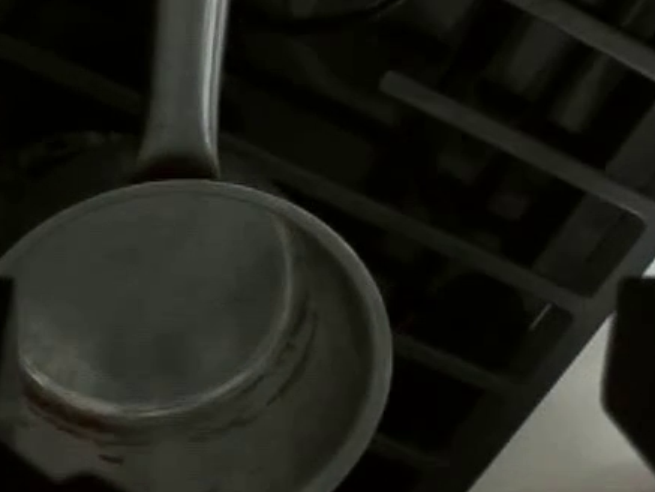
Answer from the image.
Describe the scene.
A round metal pan with a grey handle sits on a dark stove with bar-like grates, in dim light. A pale surface shows at the lower right, and dark gripper parts poke in at the left and right edges.
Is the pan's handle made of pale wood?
No, the handle looks like smooth grey metal.
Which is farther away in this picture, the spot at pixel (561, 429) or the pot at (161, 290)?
the spot at pixel (561, 429)
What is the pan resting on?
It is resting on the dark grates of a stovetop.
